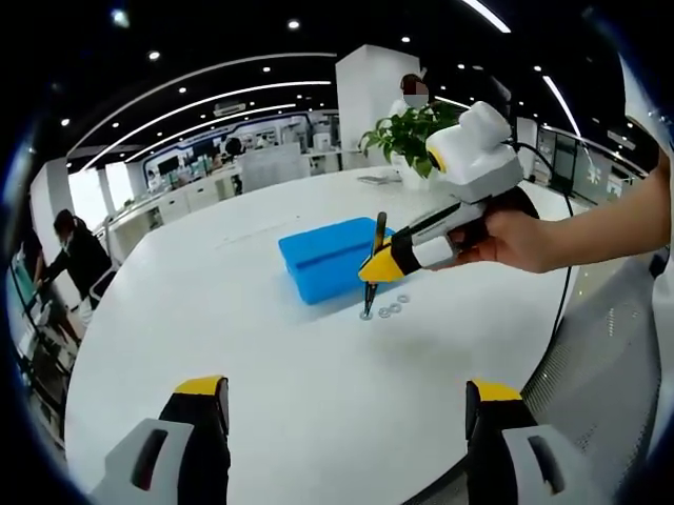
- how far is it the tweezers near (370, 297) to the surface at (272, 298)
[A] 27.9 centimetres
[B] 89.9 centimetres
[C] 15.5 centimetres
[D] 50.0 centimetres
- [C] 15.5 centimetres
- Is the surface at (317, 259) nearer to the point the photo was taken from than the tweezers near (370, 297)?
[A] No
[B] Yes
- [A] No
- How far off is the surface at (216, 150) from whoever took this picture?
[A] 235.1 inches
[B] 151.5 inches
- [B] 151.5 inches
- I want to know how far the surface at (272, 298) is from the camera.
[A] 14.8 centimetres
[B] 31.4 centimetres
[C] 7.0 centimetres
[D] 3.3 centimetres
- [B] 31.4 centimetres
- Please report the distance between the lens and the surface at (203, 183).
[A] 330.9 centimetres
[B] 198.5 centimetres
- [B] 198.5 centimetres
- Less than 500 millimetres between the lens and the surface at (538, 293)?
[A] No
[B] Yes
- [B] Yes
